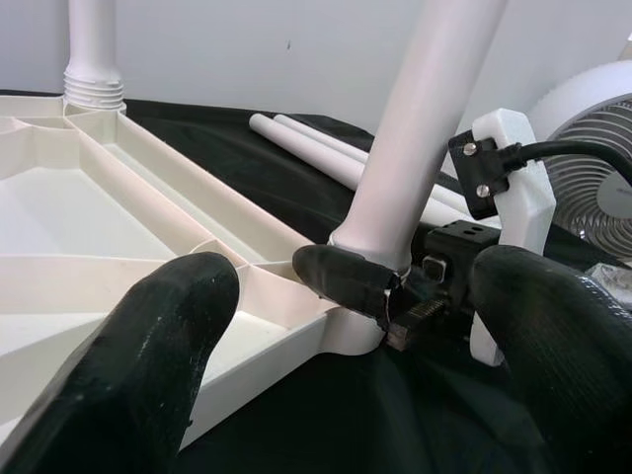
how far away is point 161,236 from the camera in this shot
Answer in millimeters. Roughly is fine.
Answer:
262
Could you tell me how far apart point 594,215 and point 486,286 really are? Answer in millimeters. Roughly is fine.
Answer:
590
I'd like the distance from the camera to point 277,349. Answer in millimeters. Roughly is fine.
Answer:
182
How far off is point 420,106 from whoever took this picture? Answer in millimeters. Roughly is fine.
Answer:
193
